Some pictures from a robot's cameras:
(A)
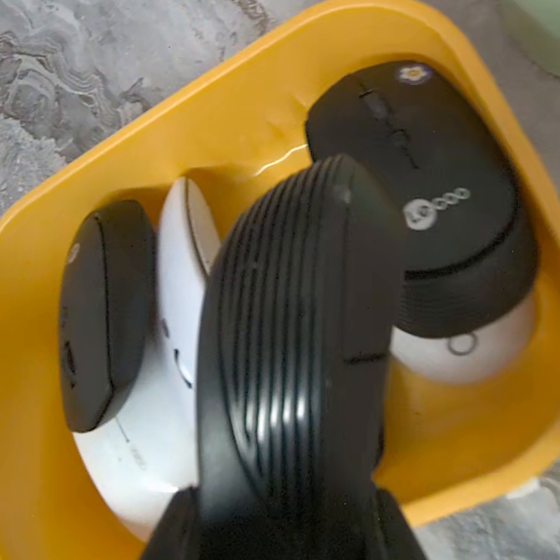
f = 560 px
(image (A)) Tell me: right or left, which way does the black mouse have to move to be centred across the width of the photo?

right

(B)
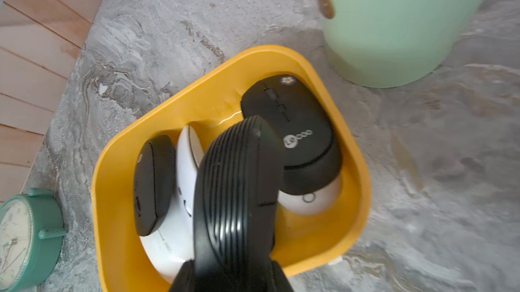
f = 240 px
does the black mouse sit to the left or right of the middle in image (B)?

left

